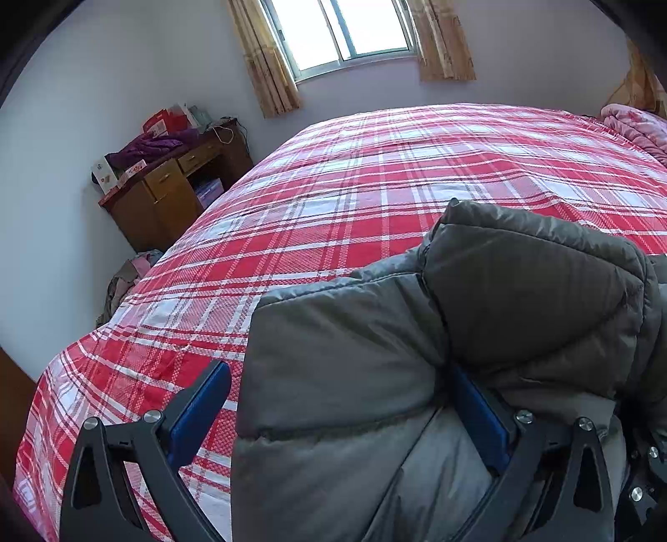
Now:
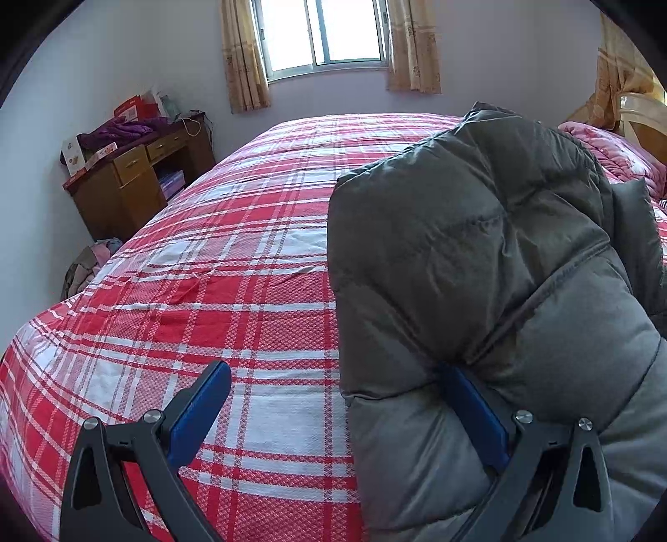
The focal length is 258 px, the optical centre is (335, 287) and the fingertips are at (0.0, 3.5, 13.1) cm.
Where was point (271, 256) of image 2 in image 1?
[241, 334]
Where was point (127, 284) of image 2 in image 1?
[126, 342]
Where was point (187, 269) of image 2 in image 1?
[170, 337]
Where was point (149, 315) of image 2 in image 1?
[137, 386]
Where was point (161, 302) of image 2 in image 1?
[147, 374]
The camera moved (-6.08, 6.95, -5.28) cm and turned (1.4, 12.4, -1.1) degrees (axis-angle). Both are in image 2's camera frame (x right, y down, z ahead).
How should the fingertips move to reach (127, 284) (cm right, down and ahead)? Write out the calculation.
Same point in image 1: (126, 342)
Lens distortion: too large to triangulate
Depth ~ 22.6 cm
Right of the camera ~ -24.1 cm
Down from the camera ~ -0.4 cm
From the fingertips = (right, down, depth) - fingertips = (-24.1, -0.4, 22.6) - (0.0, 3.5, 13.1) = (-24.1, -3.9, 9.5) cm
Is that point where the fingertips would close? no
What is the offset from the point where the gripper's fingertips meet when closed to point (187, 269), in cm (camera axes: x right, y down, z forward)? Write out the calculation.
Same point in image 1: (170, 337)
Lens distortion: too large to triangulate
Depth ~ 22.8 cm
Right of the camera ~ -14.9 cm
Down from the camera ~ -1.9 cm
From the fingertips = (right, down, depth) - fingertips = (-14.9, -1.9, 22.8) - (0.0, 3.5, 13.1) = (-14.9, -5.4, 9.7) cm
Is that point where the fingertips would close? no
